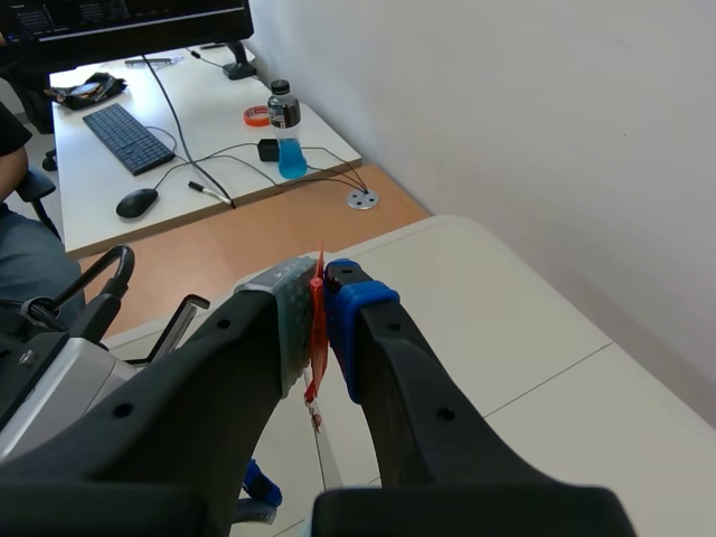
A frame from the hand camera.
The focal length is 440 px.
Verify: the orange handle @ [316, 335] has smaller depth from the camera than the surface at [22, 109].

Yes.

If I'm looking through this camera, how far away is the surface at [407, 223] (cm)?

93.8cm.

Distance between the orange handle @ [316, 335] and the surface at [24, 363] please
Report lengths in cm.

10.5cm.

